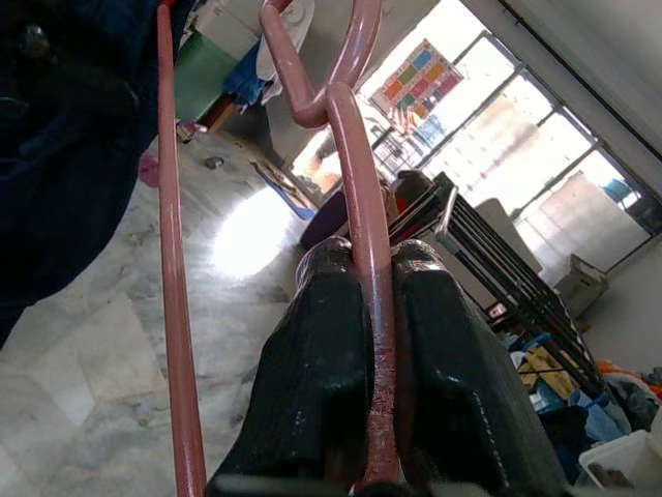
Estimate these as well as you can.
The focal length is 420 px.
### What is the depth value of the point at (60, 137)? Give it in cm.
24.9 centimetres

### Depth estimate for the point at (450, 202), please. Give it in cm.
117.0 centimetres

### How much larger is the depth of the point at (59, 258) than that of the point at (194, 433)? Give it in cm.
18.5 centimetres

